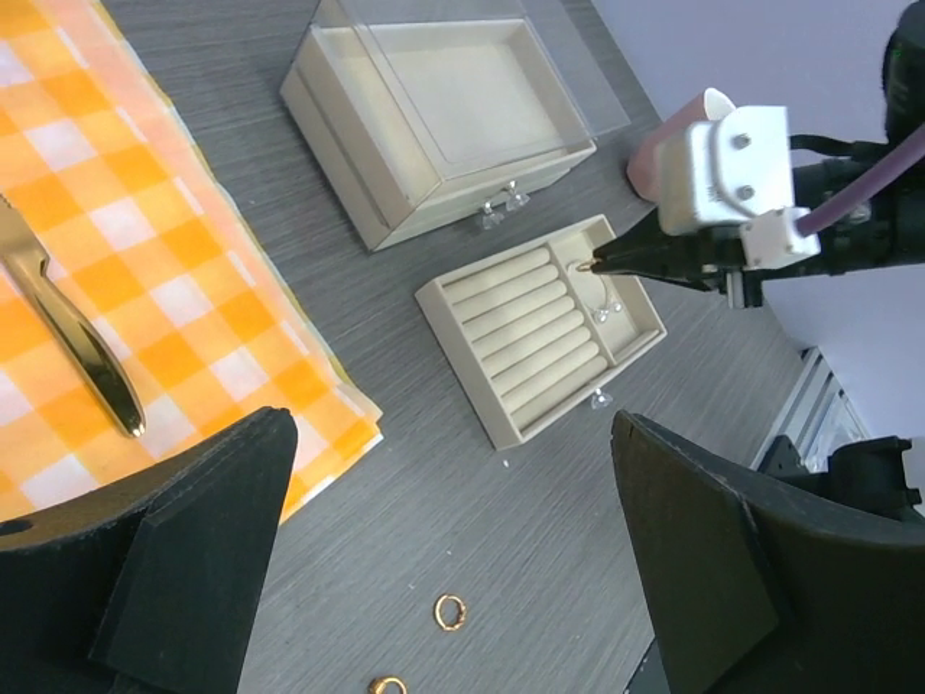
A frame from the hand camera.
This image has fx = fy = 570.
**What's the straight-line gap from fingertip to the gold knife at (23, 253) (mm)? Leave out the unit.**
265

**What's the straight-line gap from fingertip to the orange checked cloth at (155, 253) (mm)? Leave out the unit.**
252

